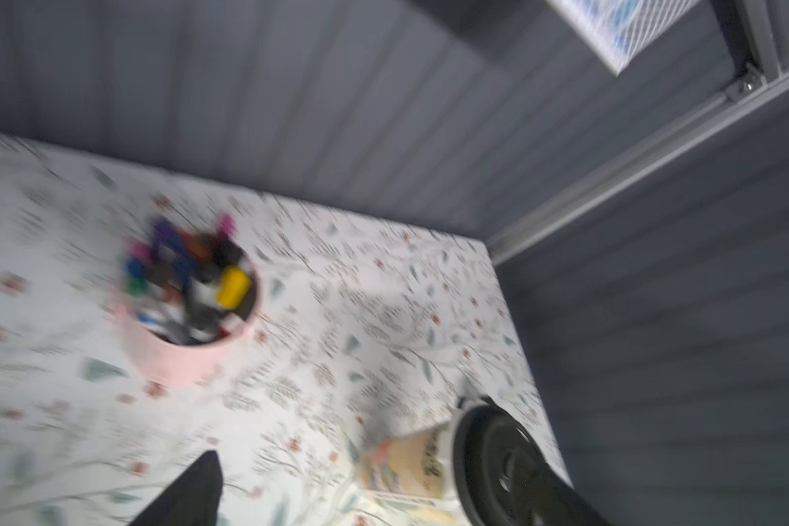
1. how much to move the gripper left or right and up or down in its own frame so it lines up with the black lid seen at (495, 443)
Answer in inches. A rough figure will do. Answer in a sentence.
In the gripper's own frame, pointing the fingers straight at the black lid seen at (495, 443) calls for a shift of 4 in right and 5 in down.
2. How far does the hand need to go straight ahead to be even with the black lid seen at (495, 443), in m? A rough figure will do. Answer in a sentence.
In the pointing direction, the distance still to close between the jaws and the black lid seen at (495, 443) is 0.10 m.
